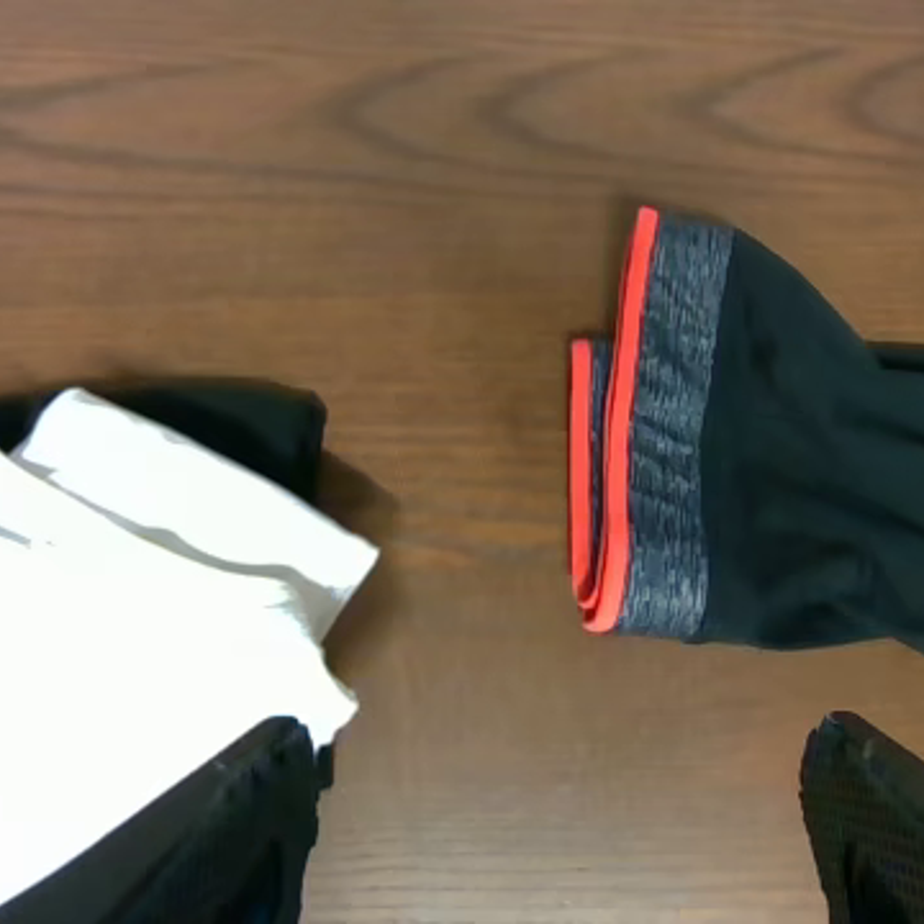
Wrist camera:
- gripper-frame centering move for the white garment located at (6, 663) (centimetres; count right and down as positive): [-20.5, 12.8]
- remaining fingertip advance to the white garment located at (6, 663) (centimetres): 16.9
